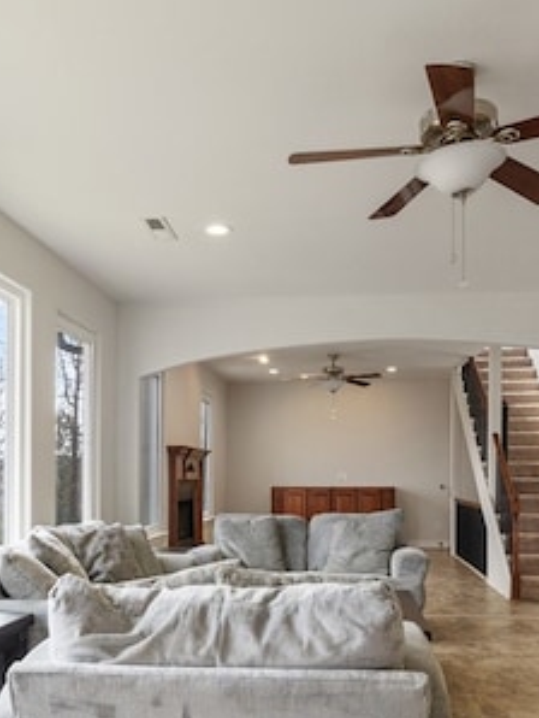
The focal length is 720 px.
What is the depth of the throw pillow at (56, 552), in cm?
393.7
